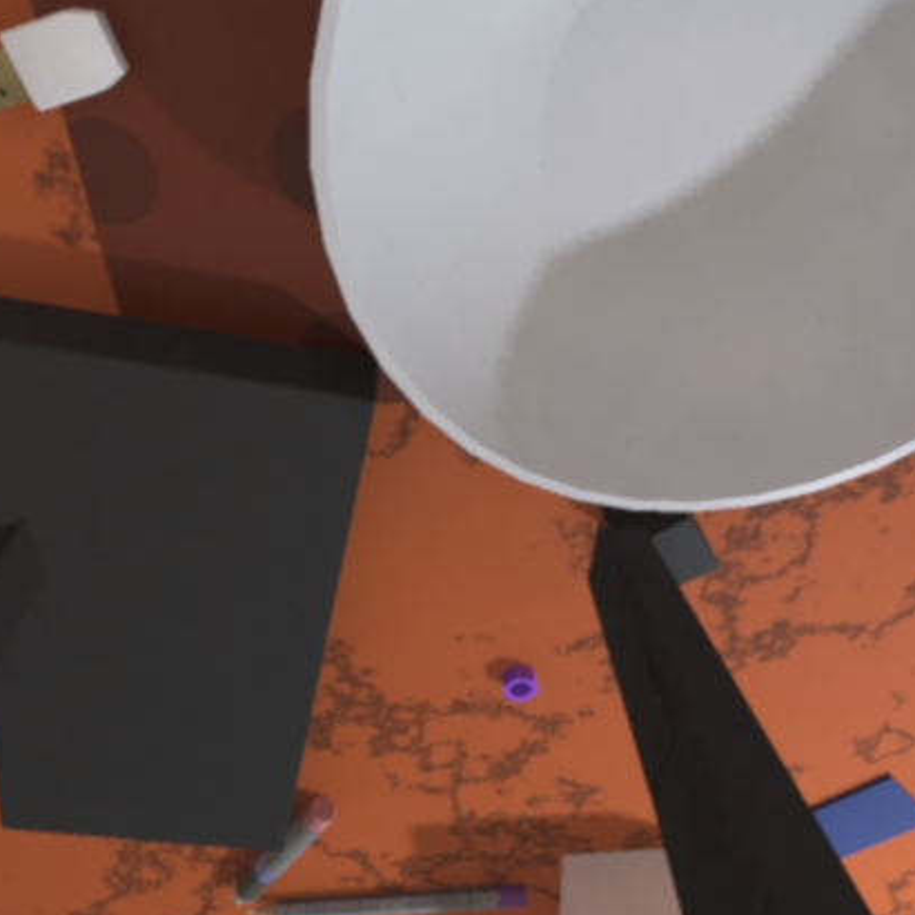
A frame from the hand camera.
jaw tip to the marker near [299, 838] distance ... 29.6 cm
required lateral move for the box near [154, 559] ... Left
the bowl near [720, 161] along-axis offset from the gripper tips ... 11.8 cm
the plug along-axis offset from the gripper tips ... 11.4 cm
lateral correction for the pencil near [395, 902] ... 0.6 cm to the right
